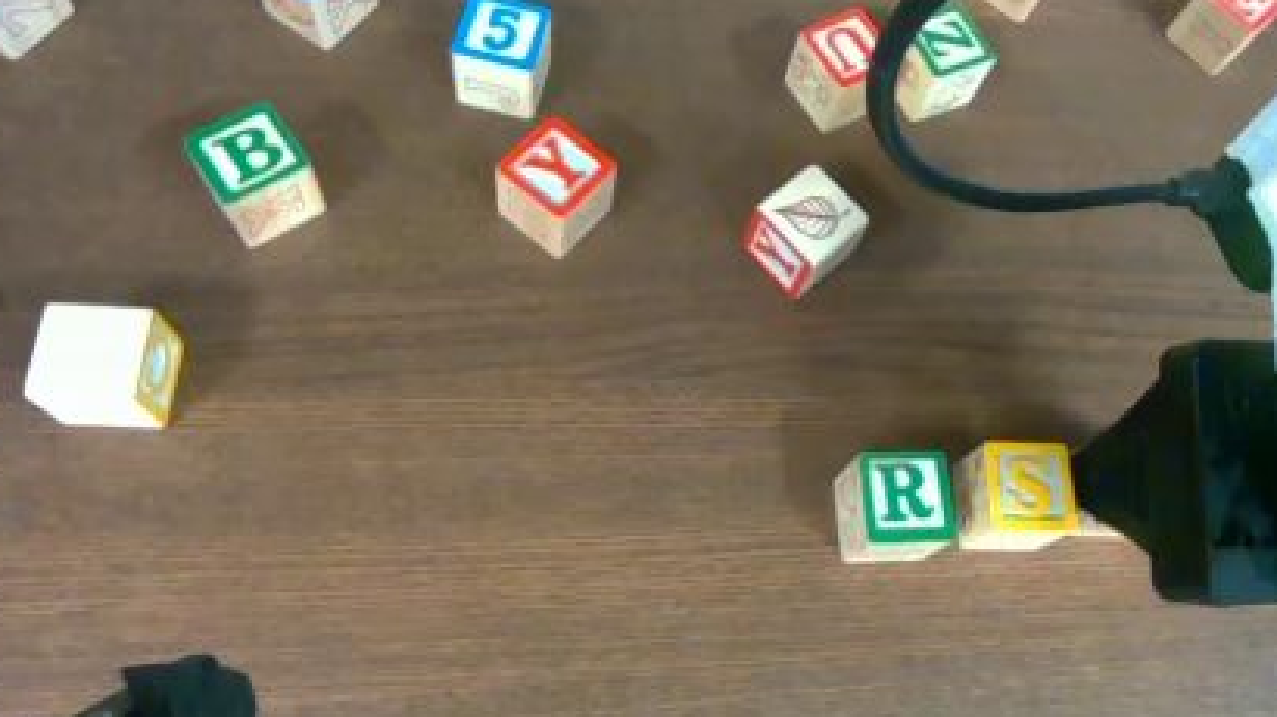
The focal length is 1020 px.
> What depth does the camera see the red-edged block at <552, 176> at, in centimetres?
Roughly 34.5 centimetres from the viewpoint.
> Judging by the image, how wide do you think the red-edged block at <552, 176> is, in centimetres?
I'd put it at 3.6 centimetres.
